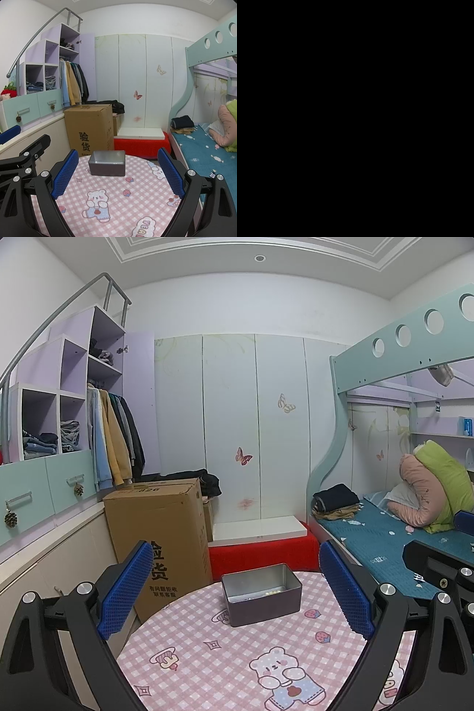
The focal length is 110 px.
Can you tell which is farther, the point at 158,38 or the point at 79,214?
the point at 158,38

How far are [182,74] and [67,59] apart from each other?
178.0 cm

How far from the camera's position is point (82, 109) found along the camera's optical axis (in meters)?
1.101

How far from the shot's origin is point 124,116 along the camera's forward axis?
1.761m

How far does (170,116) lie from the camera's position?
1590 millimetres

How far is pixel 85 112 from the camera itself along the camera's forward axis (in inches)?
40.35

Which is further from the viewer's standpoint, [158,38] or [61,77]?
[158,38]

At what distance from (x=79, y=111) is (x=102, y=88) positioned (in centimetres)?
77.0

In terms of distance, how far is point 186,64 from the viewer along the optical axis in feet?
4.328

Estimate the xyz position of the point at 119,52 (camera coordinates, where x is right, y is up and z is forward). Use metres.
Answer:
(0.010, 0.990, 1.485)

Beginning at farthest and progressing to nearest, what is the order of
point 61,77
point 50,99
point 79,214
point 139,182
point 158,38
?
point 158,38, point 61,77, point 50,99, point 139,182, point 79,214

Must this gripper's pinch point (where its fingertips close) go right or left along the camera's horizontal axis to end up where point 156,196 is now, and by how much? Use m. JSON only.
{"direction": "right", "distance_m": 0.132}

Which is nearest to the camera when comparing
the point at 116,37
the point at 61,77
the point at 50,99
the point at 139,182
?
the point at 139,182

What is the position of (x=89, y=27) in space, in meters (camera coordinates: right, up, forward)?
(-0.487, 1.560, 1.400)

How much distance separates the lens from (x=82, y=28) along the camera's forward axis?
1.418 meters

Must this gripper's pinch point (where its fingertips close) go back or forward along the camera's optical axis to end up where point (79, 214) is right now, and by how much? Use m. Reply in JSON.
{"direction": "forward", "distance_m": 0.108}

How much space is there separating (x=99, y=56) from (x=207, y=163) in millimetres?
1948

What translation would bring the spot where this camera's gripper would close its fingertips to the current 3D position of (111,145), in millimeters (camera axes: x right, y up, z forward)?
(-79, -284, 1206)

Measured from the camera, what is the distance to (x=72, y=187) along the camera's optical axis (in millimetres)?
345

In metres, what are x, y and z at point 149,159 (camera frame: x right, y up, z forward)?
(0.455, -0.603, 1.536)

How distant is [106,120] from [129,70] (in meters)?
0.877

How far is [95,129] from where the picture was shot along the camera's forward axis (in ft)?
3.506

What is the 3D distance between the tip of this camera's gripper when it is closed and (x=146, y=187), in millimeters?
322

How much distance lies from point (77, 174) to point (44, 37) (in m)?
1.639

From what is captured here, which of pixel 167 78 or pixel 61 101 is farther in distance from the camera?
pixel 167 78

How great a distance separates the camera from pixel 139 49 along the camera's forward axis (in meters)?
1.418

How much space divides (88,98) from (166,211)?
1.683m
